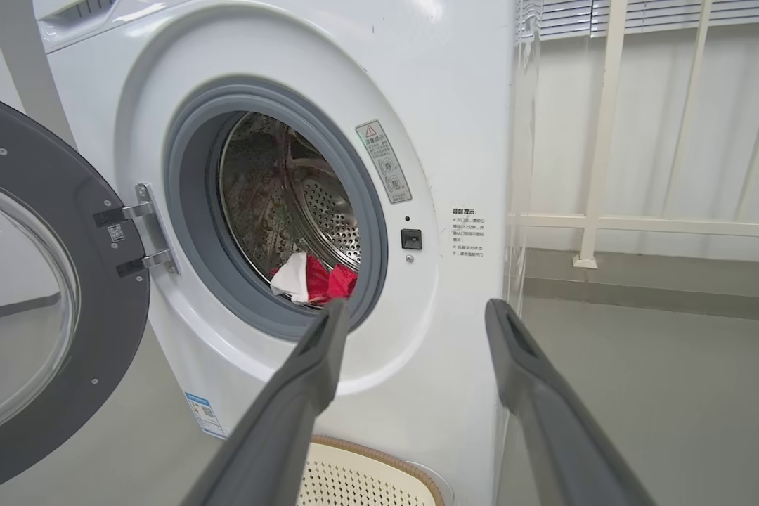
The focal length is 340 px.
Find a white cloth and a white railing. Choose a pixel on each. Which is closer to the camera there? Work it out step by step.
White cloth: pixel (289, 280), depth ≈ 58.0 cm
White railing: pixel (592, 222), depth ≈ 120.3 cm
Comparison: 58.0 < 120.3
Closer to the camera: white cloth
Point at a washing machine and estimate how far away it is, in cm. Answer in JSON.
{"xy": [183, 195], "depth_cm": 48.9}
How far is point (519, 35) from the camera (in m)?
0.271
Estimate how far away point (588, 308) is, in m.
1.127
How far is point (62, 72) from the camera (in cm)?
44.1
